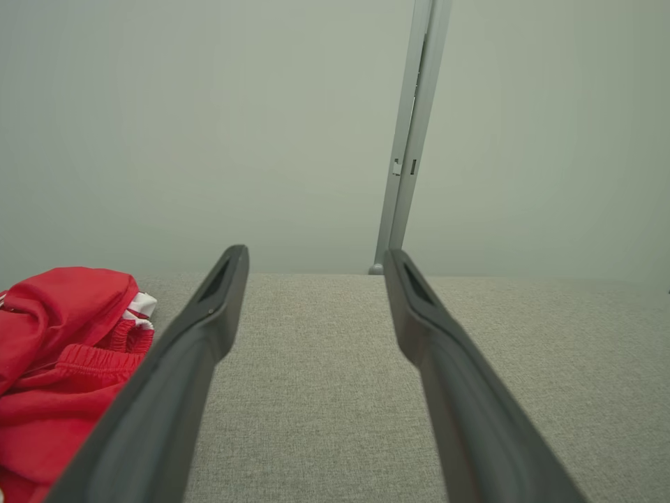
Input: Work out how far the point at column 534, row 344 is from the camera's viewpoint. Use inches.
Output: ~14.9 inches.
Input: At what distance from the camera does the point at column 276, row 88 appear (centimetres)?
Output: ~56.4 centimetres.
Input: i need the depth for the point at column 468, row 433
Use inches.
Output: ~2.5 inches.
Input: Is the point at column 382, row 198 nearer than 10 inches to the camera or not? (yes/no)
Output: No.
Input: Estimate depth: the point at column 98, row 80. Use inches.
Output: ~18.8 inches.
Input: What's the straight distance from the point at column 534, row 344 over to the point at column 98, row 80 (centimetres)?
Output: ~68.5 centimetres.
